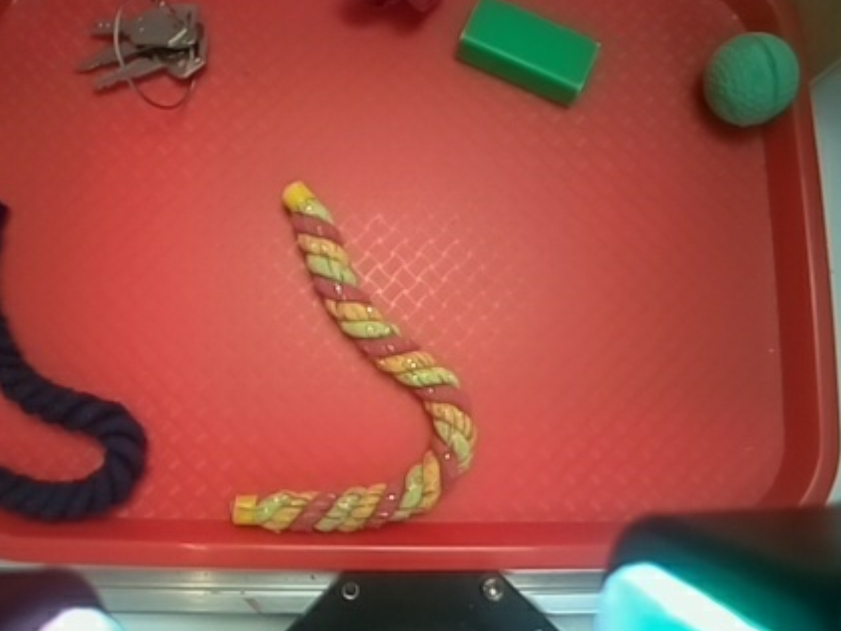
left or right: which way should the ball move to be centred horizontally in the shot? Left.
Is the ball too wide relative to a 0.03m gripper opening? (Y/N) Y.
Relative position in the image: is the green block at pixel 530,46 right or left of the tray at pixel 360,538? Right.
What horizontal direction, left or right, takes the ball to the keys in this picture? Left.
